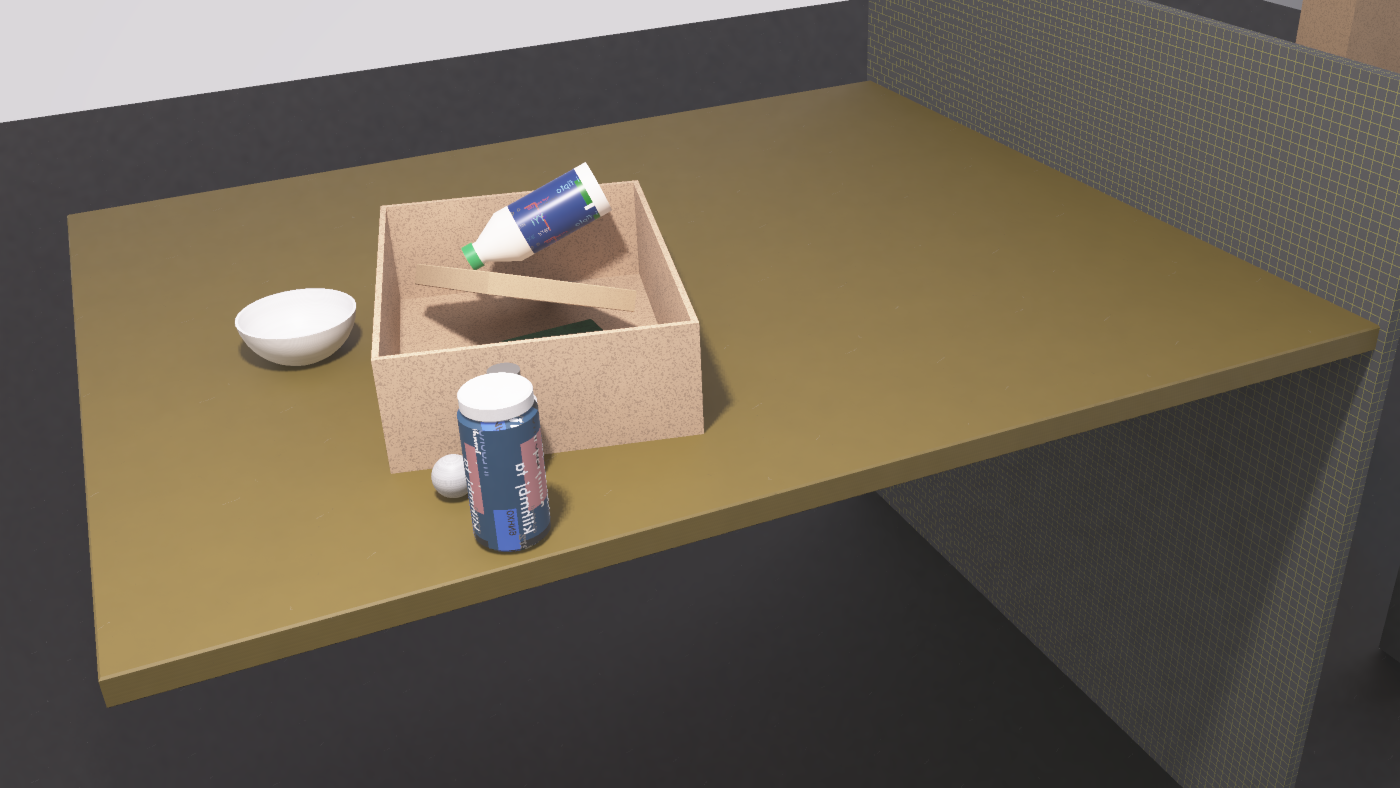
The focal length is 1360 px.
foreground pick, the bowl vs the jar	The jar
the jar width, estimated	0.06 m
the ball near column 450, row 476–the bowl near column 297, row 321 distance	0.43 m
